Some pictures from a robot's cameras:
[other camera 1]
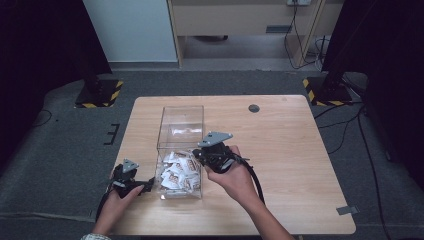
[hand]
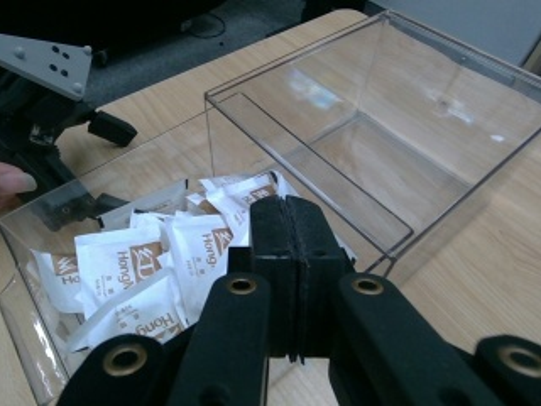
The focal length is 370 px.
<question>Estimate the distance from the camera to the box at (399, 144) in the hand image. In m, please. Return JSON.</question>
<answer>{"value_m": 0.373}</answer>
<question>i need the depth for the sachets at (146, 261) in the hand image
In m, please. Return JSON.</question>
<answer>{"value_m": 0.214}</answer>
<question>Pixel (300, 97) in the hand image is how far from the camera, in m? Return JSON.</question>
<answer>{"value_m": 0.316}</answer>
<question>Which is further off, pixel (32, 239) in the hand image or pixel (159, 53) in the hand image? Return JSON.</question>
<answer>{"value": "pixel (159, 53) in the hand image"}</answer>
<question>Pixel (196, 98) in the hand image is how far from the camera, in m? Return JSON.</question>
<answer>{"value_m": 0.408}</answer>
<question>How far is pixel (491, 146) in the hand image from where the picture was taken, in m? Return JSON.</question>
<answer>{"value_m": 0.309}</answer>
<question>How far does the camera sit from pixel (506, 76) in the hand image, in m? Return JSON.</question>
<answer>{"value_m": 0.271}</answer>
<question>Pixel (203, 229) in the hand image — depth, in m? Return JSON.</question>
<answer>{"value_m": 0.231}</answer>
